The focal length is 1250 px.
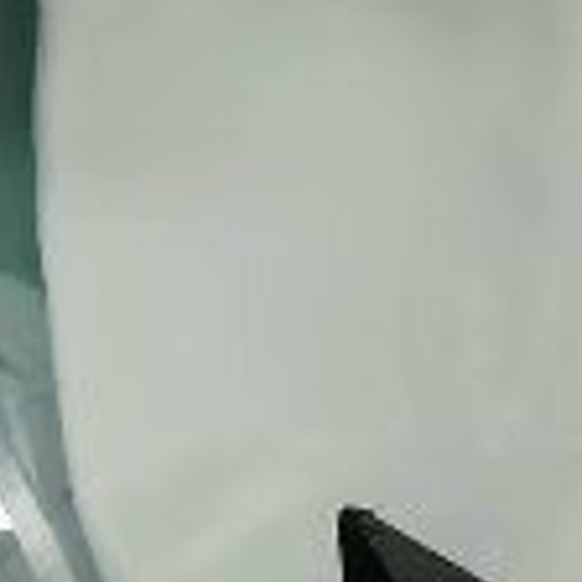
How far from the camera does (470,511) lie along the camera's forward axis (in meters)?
0.359

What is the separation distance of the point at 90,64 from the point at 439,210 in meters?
0.103

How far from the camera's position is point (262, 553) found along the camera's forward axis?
1.017 feet

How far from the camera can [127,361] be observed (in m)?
0.254

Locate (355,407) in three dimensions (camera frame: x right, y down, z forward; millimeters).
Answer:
(16, 29, 306)

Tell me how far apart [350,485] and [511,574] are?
97 millimetres

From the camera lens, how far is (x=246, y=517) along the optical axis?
0.299m

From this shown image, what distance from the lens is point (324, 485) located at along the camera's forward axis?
0.313m

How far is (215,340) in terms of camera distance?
267 millimetres

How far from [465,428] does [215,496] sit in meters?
0.082

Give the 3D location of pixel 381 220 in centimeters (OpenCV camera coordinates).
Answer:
(2.0, -1.6, 28.3)

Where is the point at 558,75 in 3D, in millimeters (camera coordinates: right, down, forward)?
(62, -50, 300)

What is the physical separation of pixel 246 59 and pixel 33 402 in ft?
0.258

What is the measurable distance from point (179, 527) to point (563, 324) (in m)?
0.125

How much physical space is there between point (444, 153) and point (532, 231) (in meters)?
0.044

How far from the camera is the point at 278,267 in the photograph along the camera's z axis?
269mm

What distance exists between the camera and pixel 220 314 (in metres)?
0.264

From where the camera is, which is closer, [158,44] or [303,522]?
[158,44]

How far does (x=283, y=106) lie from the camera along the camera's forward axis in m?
0.252
